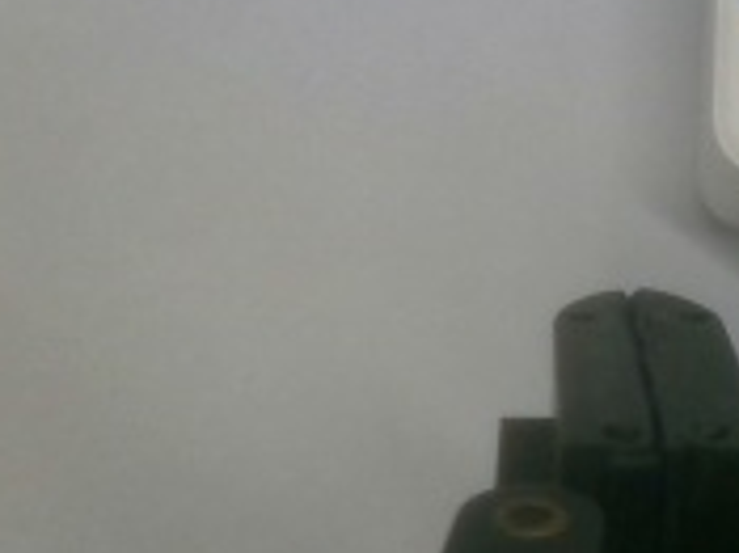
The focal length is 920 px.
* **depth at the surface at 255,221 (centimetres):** 20.7
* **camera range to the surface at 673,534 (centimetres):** 7.8
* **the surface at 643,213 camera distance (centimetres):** 18.7
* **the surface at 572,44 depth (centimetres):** 20.2
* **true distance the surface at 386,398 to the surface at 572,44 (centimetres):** 8.8
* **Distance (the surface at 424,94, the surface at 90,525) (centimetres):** 11.3
